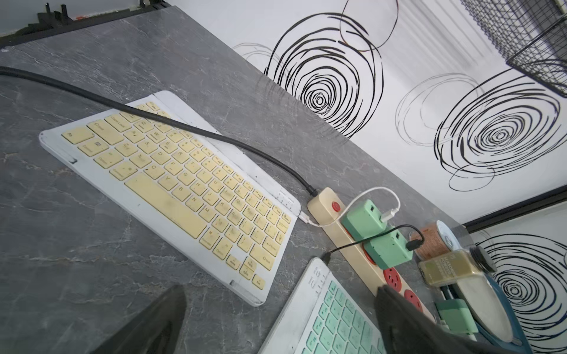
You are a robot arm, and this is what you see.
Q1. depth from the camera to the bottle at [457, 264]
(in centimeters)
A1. 35.4 cm

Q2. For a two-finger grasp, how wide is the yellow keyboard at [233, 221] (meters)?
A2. 0.121 m

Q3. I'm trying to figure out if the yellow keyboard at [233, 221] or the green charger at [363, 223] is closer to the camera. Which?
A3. the yellow keyboard

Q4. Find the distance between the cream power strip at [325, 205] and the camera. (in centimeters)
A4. 29.6 cm

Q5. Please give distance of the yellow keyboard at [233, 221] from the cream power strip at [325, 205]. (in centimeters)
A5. 14.0 cm

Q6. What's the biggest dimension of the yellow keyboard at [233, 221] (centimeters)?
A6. 24.0 cm

